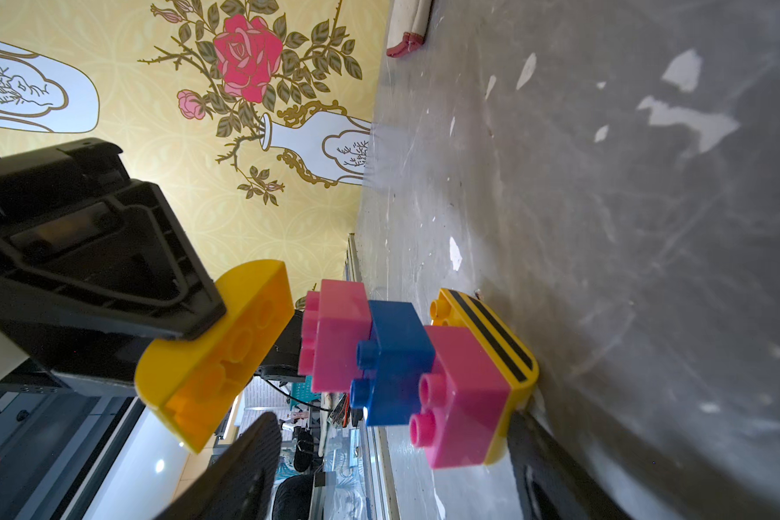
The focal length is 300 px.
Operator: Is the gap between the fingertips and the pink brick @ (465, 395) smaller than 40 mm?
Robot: Yes
